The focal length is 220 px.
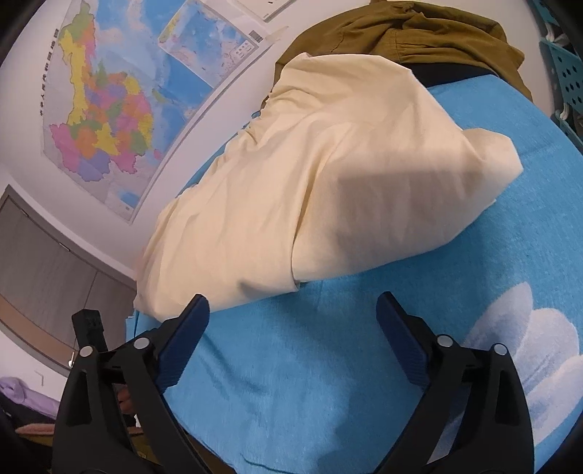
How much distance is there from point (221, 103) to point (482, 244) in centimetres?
48.6

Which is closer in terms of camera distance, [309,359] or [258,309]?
[309,359]

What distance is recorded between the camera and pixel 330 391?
0.329 feet

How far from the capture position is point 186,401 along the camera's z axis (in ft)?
0.567

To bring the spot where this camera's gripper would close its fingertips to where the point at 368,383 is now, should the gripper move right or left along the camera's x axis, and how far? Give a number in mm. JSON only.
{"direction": "right", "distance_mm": 38}

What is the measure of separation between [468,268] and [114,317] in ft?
5.646

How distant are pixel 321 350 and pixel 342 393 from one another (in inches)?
1.18

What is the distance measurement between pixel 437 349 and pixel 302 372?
0.276ft

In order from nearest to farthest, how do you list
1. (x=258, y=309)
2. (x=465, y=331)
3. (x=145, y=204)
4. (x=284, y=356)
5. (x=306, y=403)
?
(x=465, y=331), (x=306, y=403), (x=284, y=356), (x=258, y=309), (x=145, y=204)

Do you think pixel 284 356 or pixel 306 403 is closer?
pixel 306 403

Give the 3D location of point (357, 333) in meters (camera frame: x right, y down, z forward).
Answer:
(0.037, 0.052, 0.109)

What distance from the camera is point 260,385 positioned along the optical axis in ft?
0.429

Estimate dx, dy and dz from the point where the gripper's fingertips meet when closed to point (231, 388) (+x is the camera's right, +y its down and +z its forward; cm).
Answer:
(-4.8, 8.4, 1.4)

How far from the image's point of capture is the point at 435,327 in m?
0.083

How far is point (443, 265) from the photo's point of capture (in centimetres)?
9.3

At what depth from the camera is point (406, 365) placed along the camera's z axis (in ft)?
0.233

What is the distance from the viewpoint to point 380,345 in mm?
98

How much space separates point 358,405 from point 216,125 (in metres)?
0.527

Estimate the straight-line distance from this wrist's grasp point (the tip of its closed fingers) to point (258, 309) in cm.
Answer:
5.4

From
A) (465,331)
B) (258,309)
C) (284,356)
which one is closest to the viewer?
(465,331)

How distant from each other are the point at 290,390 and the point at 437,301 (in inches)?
3.90

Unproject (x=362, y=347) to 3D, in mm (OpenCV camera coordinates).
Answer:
(38, 58, 103)

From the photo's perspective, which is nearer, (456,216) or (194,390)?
(456,216)

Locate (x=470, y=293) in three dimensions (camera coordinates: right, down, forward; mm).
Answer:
(84, 26, 77)

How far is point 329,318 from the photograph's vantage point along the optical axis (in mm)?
126

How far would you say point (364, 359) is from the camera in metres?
0.099

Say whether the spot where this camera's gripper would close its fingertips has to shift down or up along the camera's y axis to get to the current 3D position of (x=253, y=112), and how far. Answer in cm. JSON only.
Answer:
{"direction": "up", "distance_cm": 29.4}
